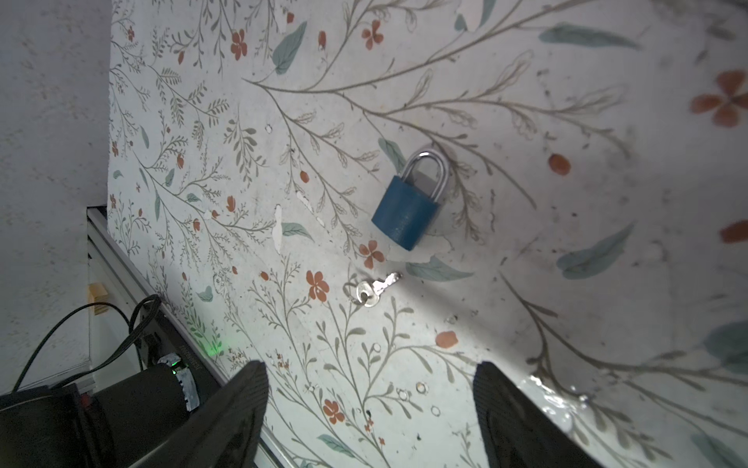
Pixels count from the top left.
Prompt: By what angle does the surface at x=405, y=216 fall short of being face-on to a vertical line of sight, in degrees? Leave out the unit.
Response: 5

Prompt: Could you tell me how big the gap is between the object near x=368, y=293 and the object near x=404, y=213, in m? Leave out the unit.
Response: 0.019

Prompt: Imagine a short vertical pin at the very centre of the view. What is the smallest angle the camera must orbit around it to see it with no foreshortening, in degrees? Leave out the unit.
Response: 59

